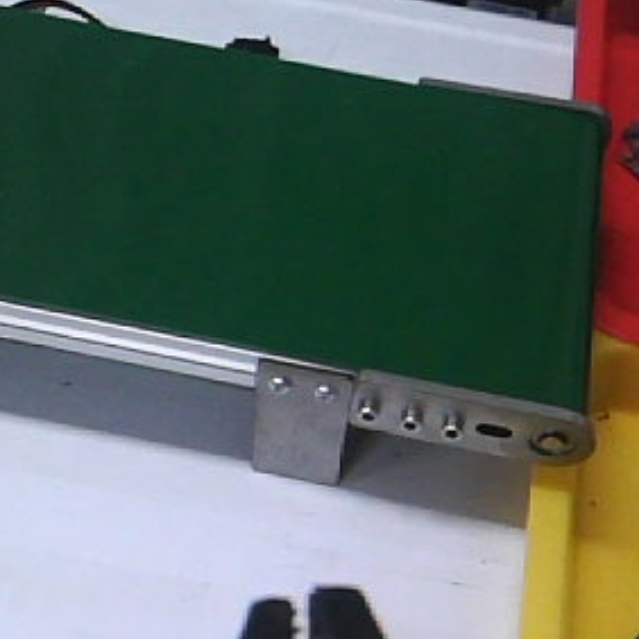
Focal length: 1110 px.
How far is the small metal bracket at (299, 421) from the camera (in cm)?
39.4
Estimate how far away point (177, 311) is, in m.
0.380
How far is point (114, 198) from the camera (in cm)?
40.8
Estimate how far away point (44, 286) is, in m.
0.381
